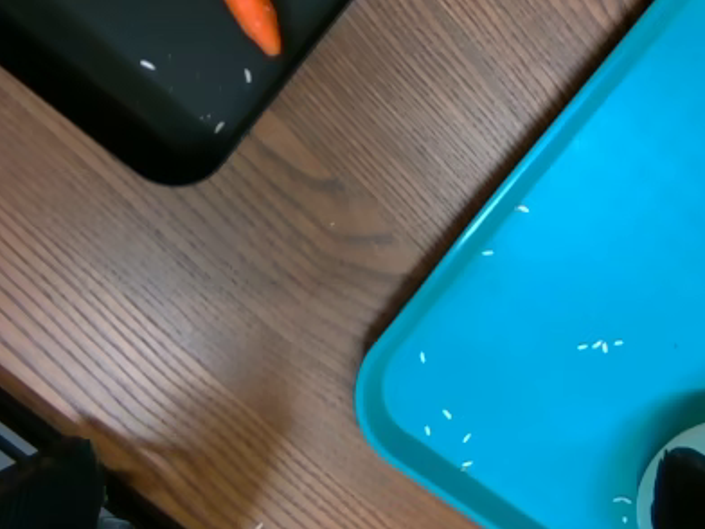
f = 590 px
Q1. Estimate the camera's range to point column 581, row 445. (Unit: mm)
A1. 317 mm

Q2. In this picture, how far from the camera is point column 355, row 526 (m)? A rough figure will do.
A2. 0.34 m

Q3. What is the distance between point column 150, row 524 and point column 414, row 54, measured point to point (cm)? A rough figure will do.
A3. 28 cm

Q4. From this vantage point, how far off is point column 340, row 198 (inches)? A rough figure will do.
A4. 11 in

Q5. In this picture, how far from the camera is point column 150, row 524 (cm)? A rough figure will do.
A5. 32 cm

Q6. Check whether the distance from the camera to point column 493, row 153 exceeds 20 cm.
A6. yes

